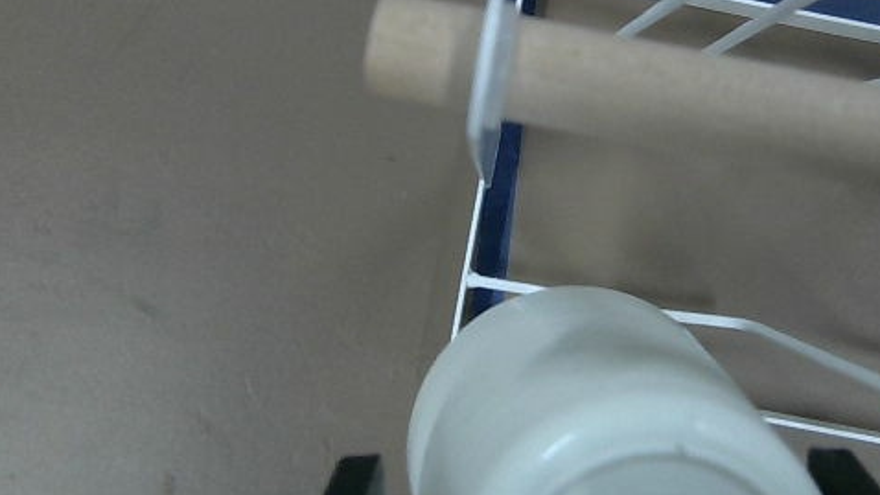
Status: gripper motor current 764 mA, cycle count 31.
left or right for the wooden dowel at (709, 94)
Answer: Right
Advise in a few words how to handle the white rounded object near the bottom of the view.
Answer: Grip gently around its sides.
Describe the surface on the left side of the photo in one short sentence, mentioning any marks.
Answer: It is a plain, dull grey-brown surface with a few faint dark smudges.
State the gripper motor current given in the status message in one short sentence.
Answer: The gripper motor current is 764 mA.
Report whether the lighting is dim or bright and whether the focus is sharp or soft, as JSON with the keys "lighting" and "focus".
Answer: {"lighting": "dim", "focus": "soft"}
